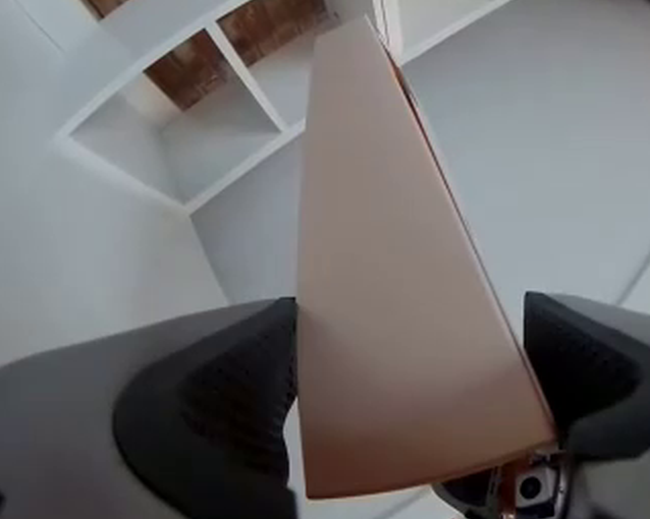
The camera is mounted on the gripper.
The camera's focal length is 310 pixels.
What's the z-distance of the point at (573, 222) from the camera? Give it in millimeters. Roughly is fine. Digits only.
635
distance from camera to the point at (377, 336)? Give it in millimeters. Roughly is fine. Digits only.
84
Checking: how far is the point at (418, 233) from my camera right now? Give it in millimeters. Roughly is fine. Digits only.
90
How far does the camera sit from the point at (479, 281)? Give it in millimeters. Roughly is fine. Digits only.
75
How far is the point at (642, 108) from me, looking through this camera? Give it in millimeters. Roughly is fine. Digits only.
564
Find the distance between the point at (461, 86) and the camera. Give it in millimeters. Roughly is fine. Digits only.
779
